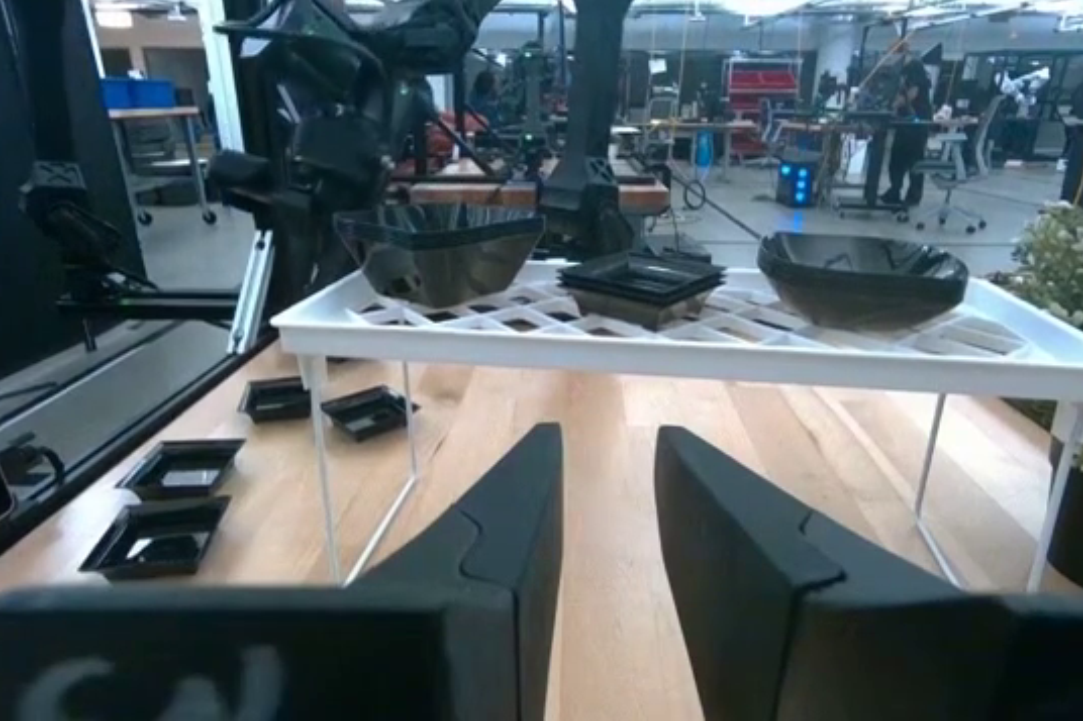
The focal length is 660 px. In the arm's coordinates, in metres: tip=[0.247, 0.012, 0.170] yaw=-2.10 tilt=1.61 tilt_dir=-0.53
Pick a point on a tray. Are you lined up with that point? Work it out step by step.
Tray: pixel (641, 279)
Spot straight below the gripper: below the image
Error right in the image ≈ 0.035 m
Error up in the image ≈ 0.231 m
Image right, in the arm's axes = (cos(yaw), sin(yaw)) = (cos(-2.10), sin(-2.10)) = (-0.505, -0.863)
Image up, in the arm's axes = (-sin(yaw), cos(yaw)) = (0.863, -0.505)
Move = error right × image right + error up × image up = 0.035 × (-0.505, -0.863) + 0.231 × (0.863, -0.505) = (0.182, -0.147) m
New position = tip + move = (0.247, 0.012) + (0.182, -0.147) = (0.429, -0.135) m
Length of the move = √(0.182² + (-0.147)²) = 0.234 m
Lined up (within 0.02 m)? 0.234 ≥ 0.02, so no
